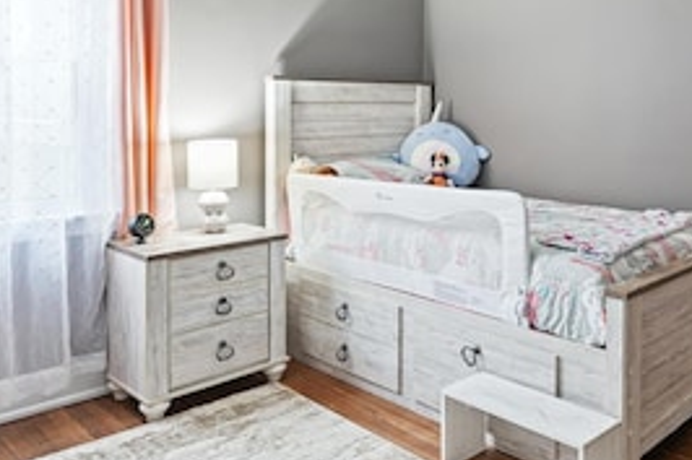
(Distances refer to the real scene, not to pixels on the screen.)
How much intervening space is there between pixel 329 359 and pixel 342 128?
4.10 ft

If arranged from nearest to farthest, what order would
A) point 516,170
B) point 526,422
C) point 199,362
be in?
point 526,422, point 199,362, point 516,170

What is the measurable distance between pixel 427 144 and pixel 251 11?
1159mm

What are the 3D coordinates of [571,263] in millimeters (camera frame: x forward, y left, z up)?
(2288, -764, -116)

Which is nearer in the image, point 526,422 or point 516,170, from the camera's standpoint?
point 526,422

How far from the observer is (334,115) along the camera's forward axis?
3.88m

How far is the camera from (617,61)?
319cm

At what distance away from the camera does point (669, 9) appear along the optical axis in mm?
2900

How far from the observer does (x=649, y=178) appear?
3142mm

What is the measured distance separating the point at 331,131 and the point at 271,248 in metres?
0.89

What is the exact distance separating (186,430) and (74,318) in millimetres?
729

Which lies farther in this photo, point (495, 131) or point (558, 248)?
point (495, 131)

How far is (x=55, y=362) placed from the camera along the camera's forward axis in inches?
130

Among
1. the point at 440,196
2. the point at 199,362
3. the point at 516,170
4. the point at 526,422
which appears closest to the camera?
the point at 526,422

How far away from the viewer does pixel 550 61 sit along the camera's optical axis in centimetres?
354

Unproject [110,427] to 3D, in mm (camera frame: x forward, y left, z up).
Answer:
(3128, 836, -717)

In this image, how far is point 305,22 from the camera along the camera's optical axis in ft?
12.5

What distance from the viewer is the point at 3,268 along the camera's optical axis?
3.10 m

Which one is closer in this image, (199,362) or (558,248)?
(558,248)

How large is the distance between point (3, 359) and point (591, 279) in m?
2.28

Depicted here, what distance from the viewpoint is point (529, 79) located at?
3677 mm

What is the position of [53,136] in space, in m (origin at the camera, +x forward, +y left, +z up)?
(3.12, 1.11, 0.41)

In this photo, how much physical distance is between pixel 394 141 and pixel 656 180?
1.63 metres
